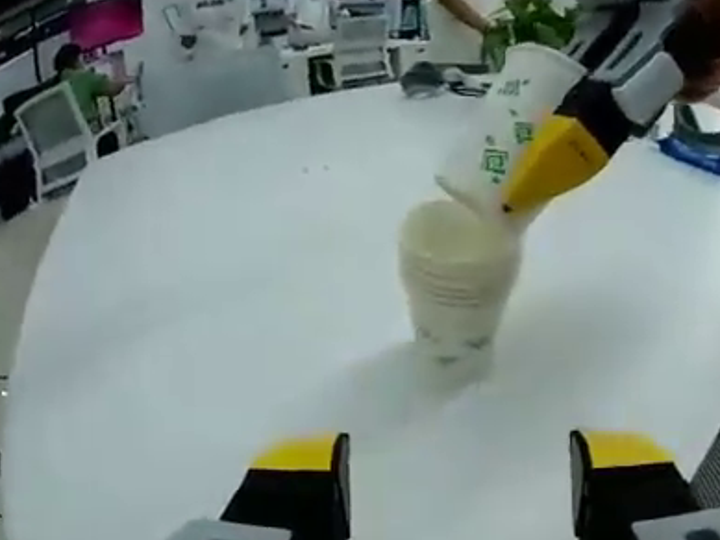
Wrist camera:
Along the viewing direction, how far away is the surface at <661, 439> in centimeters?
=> 19.3 cm
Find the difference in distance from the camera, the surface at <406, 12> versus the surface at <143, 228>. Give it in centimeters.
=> 302.6 cm
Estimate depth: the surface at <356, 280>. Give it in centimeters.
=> 38.0 cm
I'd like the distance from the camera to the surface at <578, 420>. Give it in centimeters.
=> 22.4 cm
